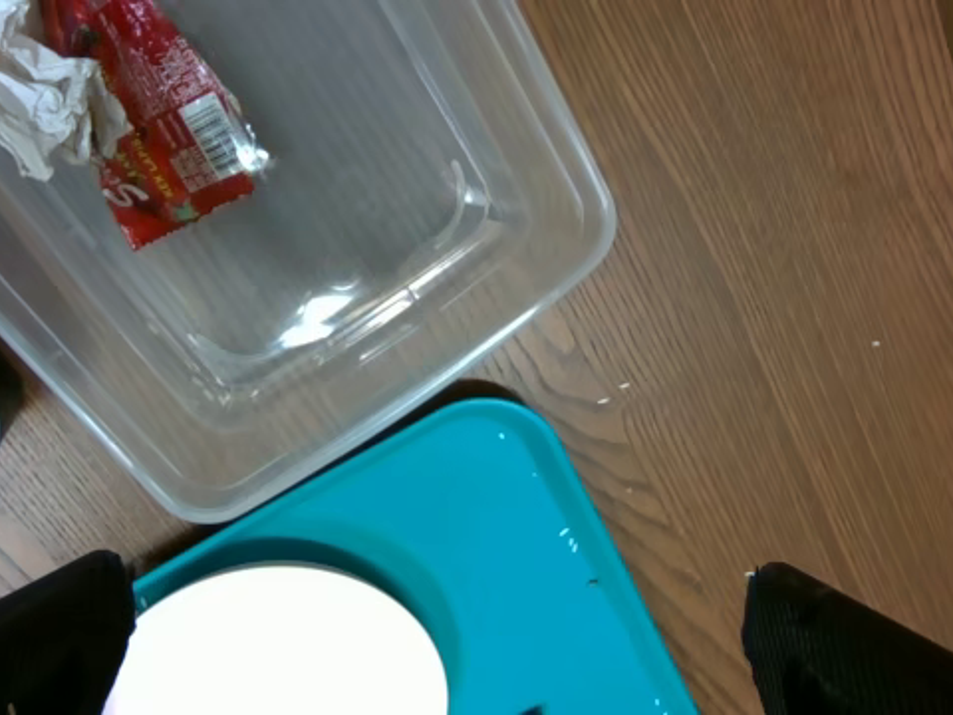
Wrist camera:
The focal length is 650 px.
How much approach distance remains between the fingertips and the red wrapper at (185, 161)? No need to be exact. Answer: 20 centimetres.
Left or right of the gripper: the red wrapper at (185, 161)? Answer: Left.
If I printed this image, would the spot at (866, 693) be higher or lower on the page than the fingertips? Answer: Lower.
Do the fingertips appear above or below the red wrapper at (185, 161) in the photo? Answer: Below.
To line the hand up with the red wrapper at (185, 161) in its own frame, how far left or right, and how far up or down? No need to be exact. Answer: 10 centimetres left; 3 centimetres up.
